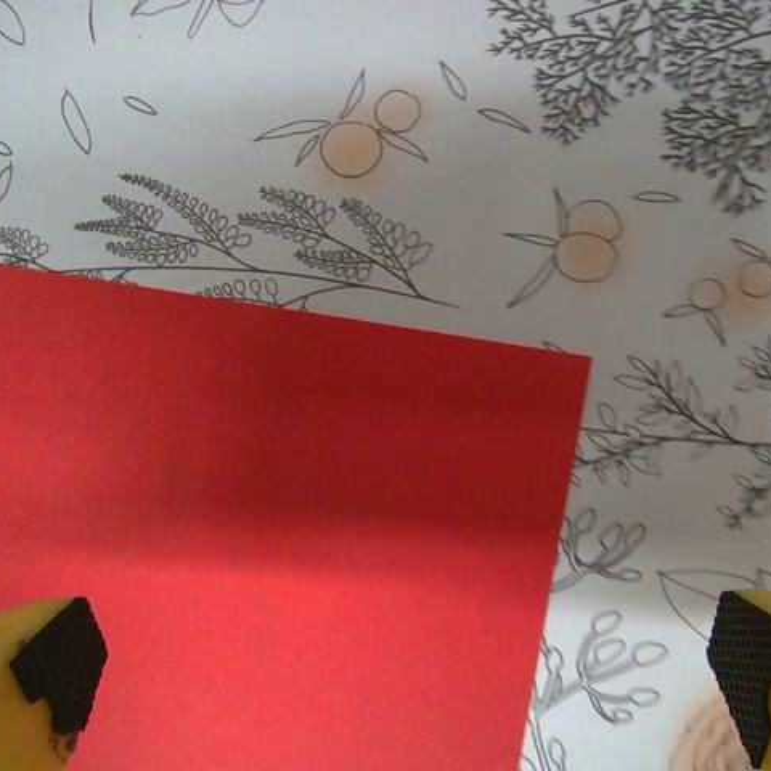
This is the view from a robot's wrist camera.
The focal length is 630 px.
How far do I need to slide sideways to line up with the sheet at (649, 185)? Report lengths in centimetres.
4.4 to the right
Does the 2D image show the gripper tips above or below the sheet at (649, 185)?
below
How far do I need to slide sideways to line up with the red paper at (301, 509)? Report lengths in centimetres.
2.0 to the left
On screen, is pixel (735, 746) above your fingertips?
no
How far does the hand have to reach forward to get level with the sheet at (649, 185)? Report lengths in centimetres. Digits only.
4.7
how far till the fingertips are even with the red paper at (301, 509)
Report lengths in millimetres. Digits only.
31
